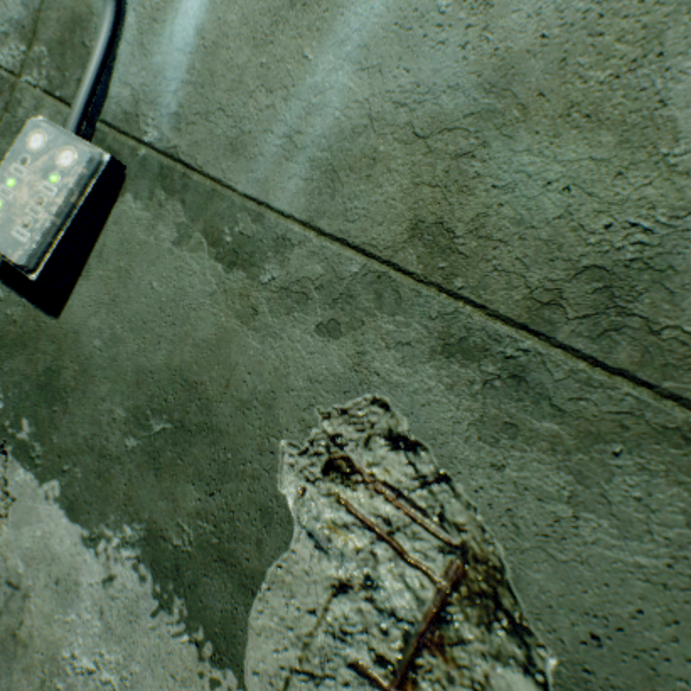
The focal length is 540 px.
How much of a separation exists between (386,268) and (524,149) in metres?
0.34

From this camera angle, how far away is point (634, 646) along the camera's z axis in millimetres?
908

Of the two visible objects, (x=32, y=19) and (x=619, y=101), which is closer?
(x=619, y=101)

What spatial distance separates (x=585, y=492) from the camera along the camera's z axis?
964mm

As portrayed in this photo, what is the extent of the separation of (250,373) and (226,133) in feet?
2.01

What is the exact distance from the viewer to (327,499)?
1.16 m

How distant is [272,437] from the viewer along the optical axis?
1.23 meters

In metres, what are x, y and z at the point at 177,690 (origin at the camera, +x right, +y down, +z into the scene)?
(-0.37, 0.75, 1.22)

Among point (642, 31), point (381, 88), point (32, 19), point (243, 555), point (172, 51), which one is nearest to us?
point (642, 31)

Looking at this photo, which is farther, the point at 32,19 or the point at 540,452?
the point at 32,19

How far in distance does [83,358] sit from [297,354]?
675 mm

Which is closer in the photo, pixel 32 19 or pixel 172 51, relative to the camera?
pixel 172 51

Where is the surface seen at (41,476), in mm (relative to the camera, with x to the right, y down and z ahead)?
(-857, 365, 1460)

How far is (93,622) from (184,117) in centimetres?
131

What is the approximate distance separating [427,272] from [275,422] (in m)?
0.47

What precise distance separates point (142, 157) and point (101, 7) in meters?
0.47

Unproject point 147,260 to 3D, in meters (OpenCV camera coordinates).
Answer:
(-0.55, -0.24, 1.41)

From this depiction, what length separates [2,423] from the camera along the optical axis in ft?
4.98

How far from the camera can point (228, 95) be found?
1.29 meters

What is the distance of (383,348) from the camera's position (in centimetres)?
114

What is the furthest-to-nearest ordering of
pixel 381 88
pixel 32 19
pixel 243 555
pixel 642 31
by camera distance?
pixel 32 19
pixel 243 555
pixel 381 88
pixel 642 31

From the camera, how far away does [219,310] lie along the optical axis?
1.33 metres

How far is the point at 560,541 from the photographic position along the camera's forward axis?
3.19 ft
